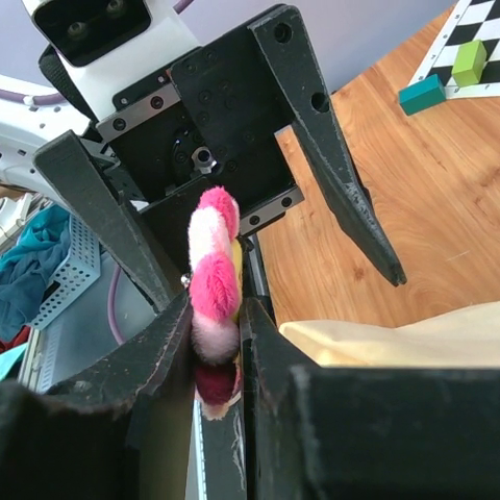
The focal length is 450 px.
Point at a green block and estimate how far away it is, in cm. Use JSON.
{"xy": [470, 61], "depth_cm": 52.3}
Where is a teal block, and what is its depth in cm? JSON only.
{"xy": [421, 96], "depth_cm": 55.3}
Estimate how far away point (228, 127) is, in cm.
21.1
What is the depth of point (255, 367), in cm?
8.5
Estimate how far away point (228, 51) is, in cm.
19.5
